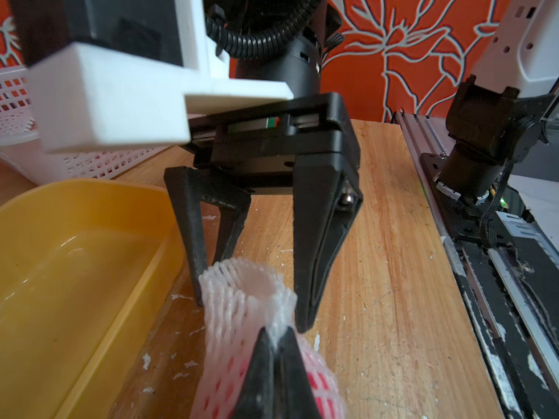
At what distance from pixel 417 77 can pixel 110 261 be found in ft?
2.255

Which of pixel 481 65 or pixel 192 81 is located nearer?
pixel 192 81

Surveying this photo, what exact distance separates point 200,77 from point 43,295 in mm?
265

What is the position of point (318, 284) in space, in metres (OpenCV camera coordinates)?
(0.021, 0.038, 0.133)

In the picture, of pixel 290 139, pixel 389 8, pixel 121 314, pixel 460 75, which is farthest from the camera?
pixel 460 75

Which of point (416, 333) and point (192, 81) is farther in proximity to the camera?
point (416, 333)

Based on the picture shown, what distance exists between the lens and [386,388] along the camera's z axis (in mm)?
190

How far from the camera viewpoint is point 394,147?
474mm

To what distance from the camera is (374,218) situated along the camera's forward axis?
1.070 feet

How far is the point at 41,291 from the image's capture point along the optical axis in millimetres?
225

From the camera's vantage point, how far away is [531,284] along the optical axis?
10.35 inches

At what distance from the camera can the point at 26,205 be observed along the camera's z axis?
227 mm

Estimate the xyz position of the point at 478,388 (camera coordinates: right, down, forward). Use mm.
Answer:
(153, 129, 193)

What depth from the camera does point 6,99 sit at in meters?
0.370

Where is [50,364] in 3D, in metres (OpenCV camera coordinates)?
(-0.173, 0.109, 0.187)

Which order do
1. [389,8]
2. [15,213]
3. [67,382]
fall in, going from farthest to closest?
1. [389,8]
2. [15,213]
3. [67,382]

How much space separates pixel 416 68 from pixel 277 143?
2.011ft

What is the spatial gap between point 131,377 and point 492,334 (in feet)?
1.009

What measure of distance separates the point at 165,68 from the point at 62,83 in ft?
0.082

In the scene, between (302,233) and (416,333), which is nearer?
(302,233)

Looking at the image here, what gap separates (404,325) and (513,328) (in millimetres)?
103

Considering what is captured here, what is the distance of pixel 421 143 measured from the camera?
19.58 inches

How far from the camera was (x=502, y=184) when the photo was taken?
0.325 metres
